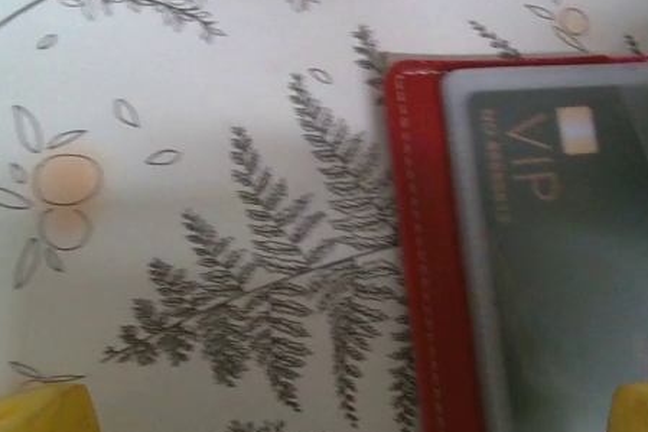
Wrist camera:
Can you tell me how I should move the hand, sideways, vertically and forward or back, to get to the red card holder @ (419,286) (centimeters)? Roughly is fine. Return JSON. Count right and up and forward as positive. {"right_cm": 1, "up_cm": 0, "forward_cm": 3}
